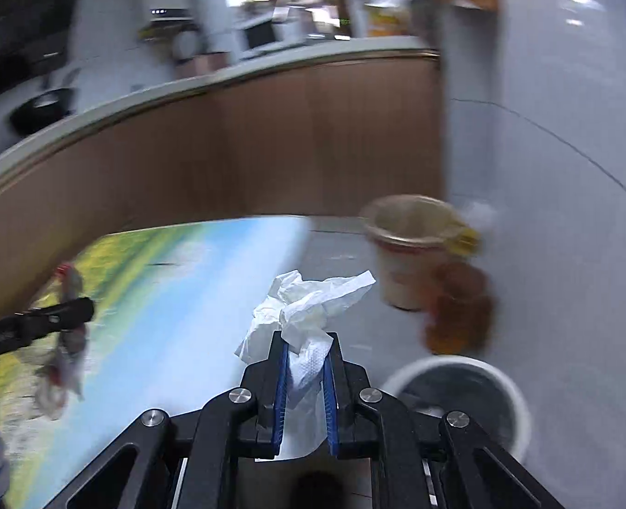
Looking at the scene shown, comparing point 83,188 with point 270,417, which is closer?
point 270,417

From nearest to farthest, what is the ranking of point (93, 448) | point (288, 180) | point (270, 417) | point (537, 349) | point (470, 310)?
1. point (270, 417)
2. point (93, 448)
3. point (537, 349)
4. point (470, 310)
5. point (288, 180)

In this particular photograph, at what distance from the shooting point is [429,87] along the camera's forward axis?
78.0cm

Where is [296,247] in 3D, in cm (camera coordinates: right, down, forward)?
(-2.3, -1.0, 38.9)

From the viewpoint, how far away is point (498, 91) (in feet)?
1.771

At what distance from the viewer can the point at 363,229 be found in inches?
47.78

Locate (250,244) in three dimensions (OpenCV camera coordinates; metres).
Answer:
(-0.093, -0.015, 0.417)

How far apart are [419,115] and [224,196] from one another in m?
0.871

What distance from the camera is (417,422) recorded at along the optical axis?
0.223 feet

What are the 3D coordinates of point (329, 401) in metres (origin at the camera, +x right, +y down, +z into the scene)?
(0.005, 0.046, 0.080)

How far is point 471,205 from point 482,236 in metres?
0.109

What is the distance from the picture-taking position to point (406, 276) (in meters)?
0.758

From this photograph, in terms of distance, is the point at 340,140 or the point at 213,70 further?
the point at 213,70

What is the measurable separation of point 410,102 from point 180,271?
34.78 inches

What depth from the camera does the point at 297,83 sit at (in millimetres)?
928

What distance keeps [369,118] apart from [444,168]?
33.0 centimetres

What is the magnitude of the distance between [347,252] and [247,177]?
1.885 ft

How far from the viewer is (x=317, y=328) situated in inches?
4.45

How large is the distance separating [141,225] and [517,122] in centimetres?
109.3

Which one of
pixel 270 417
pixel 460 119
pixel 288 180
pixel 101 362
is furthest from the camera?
pixel 288 180

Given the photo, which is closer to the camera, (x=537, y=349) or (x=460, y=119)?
(x=537, y=349)

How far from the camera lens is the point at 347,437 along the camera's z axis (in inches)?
2.56

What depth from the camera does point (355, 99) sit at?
0.900 meters
